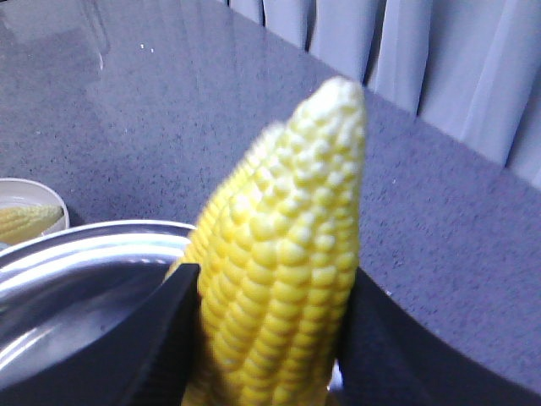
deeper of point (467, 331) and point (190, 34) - Point (190, 34).
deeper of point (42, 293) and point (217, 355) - Point (42, 293).
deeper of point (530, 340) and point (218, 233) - Point (530, 340).
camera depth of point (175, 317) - 87 mm.
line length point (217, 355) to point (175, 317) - 18 mm.
